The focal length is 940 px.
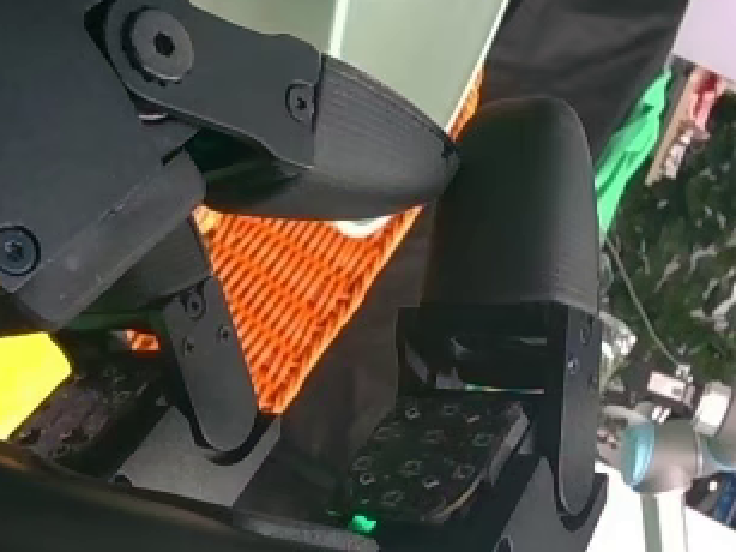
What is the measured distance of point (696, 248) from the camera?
12.337ft

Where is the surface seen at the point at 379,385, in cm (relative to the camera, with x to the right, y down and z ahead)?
(1.4, 11.7, 99.1)

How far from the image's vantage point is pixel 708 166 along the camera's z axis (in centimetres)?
402.7

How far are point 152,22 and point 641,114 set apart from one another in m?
1.219

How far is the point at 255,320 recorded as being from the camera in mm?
443

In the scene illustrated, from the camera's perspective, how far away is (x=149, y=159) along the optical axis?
8.2 cm

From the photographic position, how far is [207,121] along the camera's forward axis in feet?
0.283

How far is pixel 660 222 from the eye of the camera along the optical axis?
384.9cm

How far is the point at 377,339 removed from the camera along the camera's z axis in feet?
3.349

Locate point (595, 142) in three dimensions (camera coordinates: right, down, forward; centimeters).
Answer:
(28.3, -16.4, 115.5)

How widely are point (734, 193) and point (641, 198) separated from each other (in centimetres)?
52.3

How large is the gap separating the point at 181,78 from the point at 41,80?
12 millimetres

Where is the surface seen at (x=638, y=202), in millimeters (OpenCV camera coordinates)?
(1143, -306, 3887)

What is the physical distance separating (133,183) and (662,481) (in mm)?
1617

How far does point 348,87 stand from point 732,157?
4.362 m

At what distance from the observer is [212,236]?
18.02 inches

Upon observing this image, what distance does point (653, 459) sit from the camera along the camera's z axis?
5.033ft
